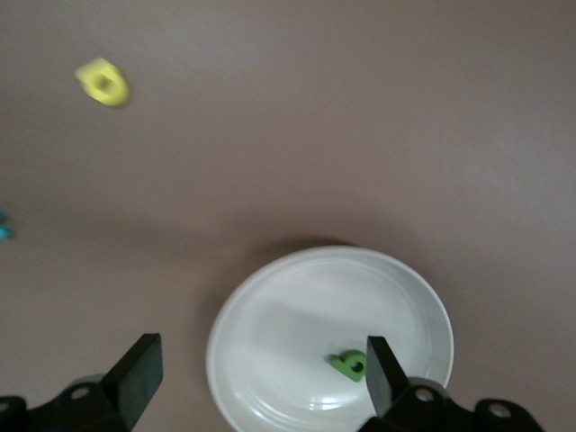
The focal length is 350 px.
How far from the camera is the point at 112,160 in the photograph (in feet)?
0.862

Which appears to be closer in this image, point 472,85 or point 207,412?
point 472,85

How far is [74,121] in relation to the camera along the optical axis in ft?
0.839

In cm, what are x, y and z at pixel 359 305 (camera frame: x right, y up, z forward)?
(5.8, -7.3, 28.9)

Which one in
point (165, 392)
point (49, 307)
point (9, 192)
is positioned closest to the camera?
point (9, 192)

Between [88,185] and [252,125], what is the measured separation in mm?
135

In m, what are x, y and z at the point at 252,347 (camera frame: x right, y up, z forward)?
(-0.032, -0.110, 0.293)

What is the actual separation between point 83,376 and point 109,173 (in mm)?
183

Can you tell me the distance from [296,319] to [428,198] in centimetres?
14.6

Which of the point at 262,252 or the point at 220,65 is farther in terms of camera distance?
the point at 262,252

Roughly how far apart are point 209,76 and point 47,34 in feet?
0.378

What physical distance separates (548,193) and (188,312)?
0.312 m

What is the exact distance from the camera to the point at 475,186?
0.276 meters

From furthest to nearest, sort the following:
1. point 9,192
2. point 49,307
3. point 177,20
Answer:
point 49,307 > point 9,192 > point 177,20

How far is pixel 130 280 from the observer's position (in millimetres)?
284

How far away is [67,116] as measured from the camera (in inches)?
10.03

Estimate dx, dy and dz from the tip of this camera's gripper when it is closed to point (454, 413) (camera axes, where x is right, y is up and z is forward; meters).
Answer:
(0.060, 0.002, -0.062)

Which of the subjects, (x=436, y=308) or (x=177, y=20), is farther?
(x=436, y=308)

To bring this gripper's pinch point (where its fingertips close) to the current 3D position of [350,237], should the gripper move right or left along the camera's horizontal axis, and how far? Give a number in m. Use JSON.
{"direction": "right", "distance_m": 0.059}

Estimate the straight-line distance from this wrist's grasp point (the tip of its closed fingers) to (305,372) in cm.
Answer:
15.9

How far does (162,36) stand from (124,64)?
0.034 m

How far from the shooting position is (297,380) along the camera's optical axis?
0.303 m

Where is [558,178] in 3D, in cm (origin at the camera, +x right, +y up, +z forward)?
(21.6, 3.1, 27.7)

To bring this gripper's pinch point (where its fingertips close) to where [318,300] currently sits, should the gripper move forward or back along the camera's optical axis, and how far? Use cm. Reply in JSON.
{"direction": "forward", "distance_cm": 12.3}

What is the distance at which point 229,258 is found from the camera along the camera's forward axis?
0.282 metres

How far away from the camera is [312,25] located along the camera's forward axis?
24.7 centimetres

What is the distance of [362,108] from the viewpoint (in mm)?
260
